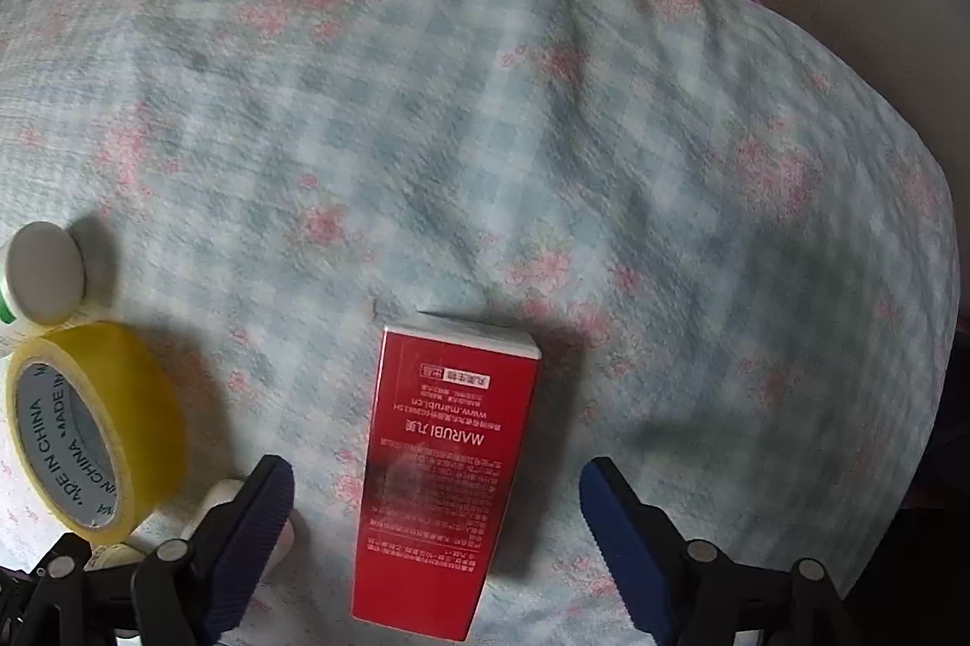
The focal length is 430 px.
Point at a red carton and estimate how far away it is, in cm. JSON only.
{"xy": [454, 391], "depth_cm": 10.6}
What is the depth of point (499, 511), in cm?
10.9
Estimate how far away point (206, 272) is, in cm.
14.1
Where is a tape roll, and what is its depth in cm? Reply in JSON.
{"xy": [94, 416], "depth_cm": 11.8}
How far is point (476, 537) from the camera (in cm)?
11.2
